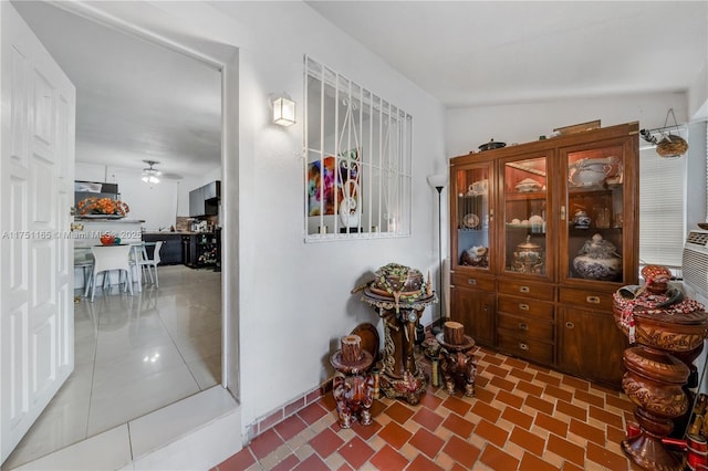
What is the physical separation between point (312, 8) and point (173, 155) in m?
4.85

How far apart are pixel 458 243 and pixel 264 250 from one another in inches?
79.5

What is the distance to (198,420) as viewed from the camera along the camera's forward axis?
126 cm

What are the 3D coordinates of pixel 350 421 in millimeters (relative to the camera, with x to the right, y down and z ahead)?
(-23, 1110, 1509)

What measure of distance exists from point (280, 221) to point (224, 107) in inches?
29.0

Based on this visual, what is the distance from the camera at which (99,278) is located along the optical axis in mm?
4242

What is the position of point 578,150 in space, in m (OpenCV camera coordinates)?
(1.76, -0.66, 1.99)

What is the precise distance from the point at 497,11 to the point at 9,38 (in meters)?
2.48

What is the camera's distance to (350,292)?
1987 mm

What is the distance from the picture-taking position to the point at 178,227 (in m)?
7.51

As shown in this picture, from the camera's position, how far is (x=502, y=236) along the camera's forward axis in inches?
92.4

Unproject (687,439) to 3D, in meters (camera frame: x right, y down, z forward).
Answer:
(1.53, 0.94, 1.16)

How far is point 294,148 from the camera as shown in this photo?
1.62m

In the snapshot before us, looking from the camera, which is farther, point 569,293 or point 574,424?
point 569,293

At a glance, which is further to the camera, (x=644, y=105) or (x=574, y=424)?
(x=644, y=105)

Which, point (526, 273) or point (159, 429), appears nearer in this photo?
point (159, 429)

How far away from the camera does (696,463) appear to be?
1.09 meters

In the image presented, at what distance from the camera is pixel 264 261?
149cm

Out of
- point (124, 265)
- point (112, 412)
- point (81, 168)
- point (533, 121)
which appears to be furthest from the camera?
point (81, 168)

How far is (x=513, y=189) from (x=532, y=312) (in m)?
1.10

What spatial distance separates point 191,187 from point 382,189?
7308 millimetres

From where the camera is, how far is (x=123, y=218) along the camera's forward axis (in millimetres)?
4914

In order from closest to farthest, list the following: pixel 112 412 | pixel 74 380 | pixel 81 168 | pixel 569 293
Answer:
pixel 112 412
pixel 74 380
pixel 569 293
pixel 81 168
